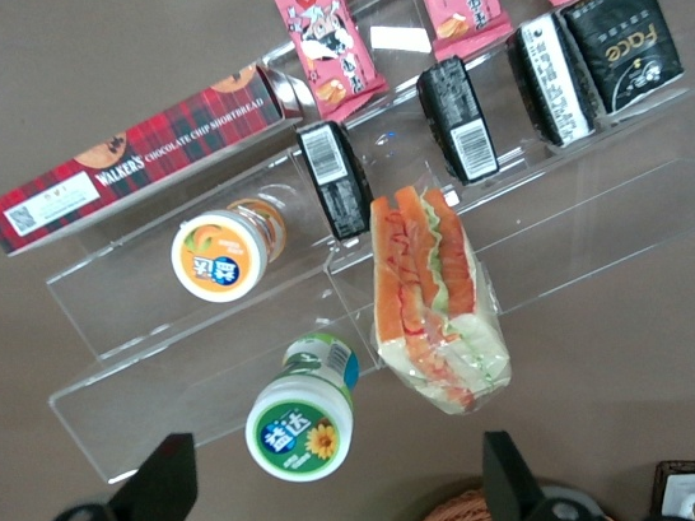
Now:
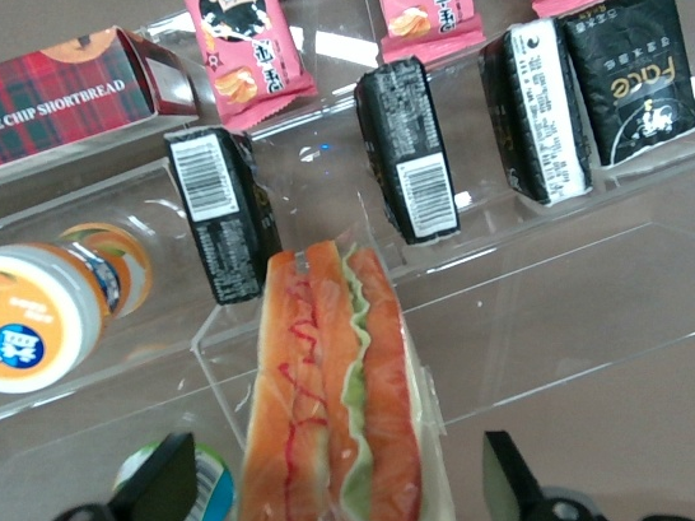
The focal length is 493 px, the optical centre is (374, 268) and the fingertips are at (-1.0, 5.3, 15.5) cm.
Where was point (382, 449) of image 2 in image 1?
[453, 286]
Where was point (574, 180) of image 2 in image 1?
[580, 125]
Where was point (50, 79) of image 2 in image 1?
[217, 104]
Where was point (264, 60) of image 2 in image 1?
[348, 70]
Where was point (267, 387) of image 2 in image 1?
[383, 268]
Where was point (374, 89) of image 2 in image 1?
[430, 81]
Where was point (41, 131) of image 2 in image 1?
[213, 139]
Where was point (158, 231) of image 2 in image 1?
[286, 202]
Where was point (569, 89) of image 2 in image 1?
[569, 61]
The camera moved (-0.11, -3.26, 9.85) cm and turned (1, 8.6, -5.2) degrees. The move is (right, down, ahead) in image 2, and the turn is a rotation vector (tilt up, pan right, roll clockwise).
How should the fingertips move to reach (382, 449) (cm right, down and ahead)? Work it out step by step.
Match in image 1: (453, 286)
Lens distortion: small
Corrected for the turn = (453, 286) rotated by (-1, -8.6, 5.2) degrees = (376, 298)
Parallax in y = 298 - 449 = -151 px
Pixels from centre = 298 - 268 = 30 px
Depth = (focal length · move down - pixels from centre · move ahead) / parallax = (493 · (-3.26) - 30 · 9.85) / (-151) = (-1607.18 - 295.5) / (-151) = -1902.68 / (-151) = 12.6 cm
Right of the camera = (x - centre x) · depth / focal length = (382 - 374) · 12.6 / 493 = 0.2 cm
Down from the camera = (y - centre y) · depth / focal length = (449 - 268) · 12.6 / 493 = 4.6 cm
Offset = (right, down, depth) - fingertips = (0.2, 4.6, 12.6) - (-1.0, 5.3, 15.5) = (1.2, -0.7, -2.9) cm
Between the fingers? maybe
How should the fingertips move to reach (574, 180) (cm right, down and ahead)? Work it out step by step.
Match in image 1: (580, 125)
Lens distortion: small
Corrected for the turn = (580, 125) rotated by (-1, -8.6, 5.2) degrees = (508, 156)
Parallax in x = 508 - 574 = -66 px
Pixels from centre = 508 - 374 = 134 px
Depth = (focal length · move right - pixels from centre · move ahead) / parallax = (493 · (-0.11) - 134 · 9.85) / (-66) = (-54.23 - 1319.9) / (-66) = -1374.13 / (-66) = 20.8 cm
Right of the camera = (x - centre x) · depth / focal length = (574 - 374) · 20.8 / 493 = 8.4 cm
Down from the camera = (y - centre y) · depth / focal length = (180 - 268) · 20.8 / 493 = -3.7 cm
Offset = (right, down, depth) - fingertips = (8.4, -3.7, 20.8) - (-1.0, 5.3, 15.5) = (9.4, -9.0, 5.3) cm
Between the fingers? no
